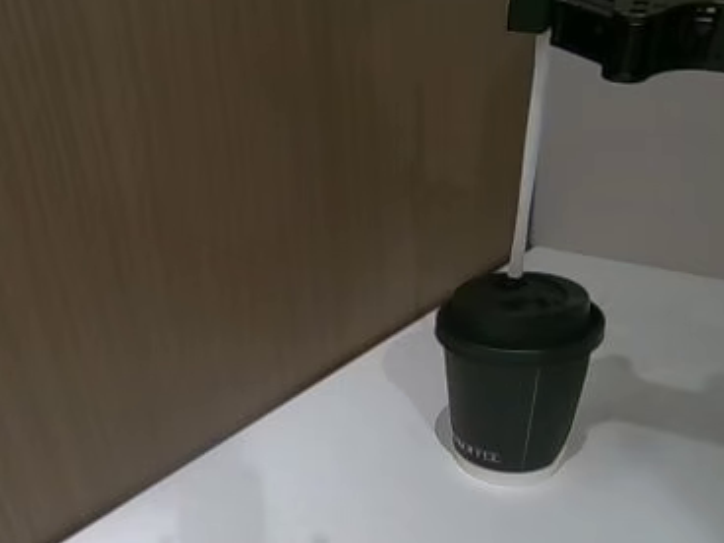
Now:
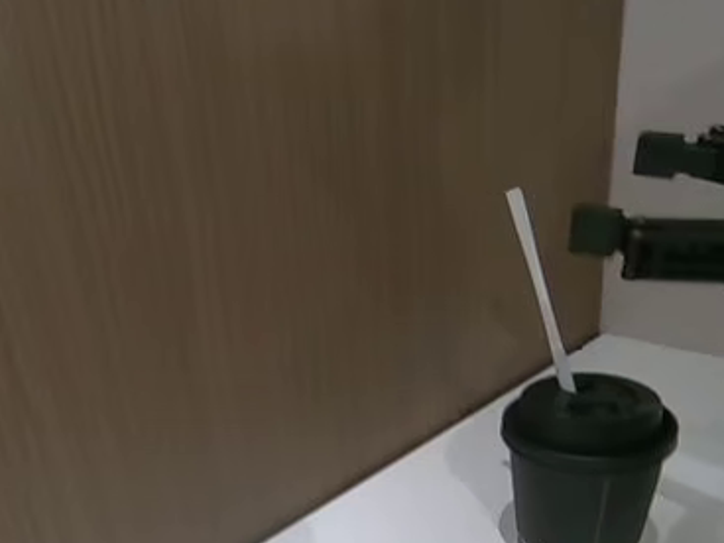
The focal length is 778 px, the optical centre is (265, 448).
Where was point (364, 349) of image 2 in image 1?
[300, 257]
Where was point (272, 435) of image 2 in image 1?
[209, 345]
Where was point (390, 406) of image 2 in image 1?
[327, 316]
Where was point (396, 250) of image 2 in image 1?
[329, 155]
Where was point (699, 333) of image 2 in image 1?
[626, 243]
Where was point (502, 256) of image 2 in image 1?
[435, 164]
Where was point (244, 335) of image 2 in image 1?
[177, 240]
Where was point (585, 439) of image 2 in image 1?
[516, 333]
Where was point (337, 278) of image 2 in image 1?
[270, 182]
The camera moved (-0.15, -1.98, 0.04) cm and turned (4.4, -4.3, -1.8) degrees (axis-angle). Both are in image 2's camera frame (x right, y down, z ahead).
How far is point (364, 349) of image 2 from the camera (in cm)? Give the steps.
Same point in image 1: (300, 257)
Lens distortion: small
Without the rotation = (300, 257) rotated by (-4.4, 4.3, 1.8) degrees = (363, 320)
Parallax in y = 320 - 349 = -29 px
Pixels from centre = 320 - 448 = -128 px
Depth = (focal length * move down - pixels from centre * move ahead) / parallax = (778 * (-1.98) - (-128) * 0.04) / (-29) = (-1540.44 - (-5.12)) / (-29) = -1535.32 / (-29) = 52.9 cm
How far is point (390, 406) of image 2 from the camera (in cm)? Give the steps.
Same point in image 1: (327, 316)
Lens distortion: small
Without the rotation = (327, 316) rotated by (-4.4, 4.3, 1.8) degrees = (389, 379)
Parallax in y = 379 - 406 = -27 px
Pixels from centre = 379 - 448 = -69 px
Depth = (focal length * move down - pixels from centre * move ahead) / parallax = (778 * (-1.98) - (-69) * 0.04) / (-27) = (-1540.44 - (-2.76)) / (-27) = -1537.68 / (-27) = 57.0 cm
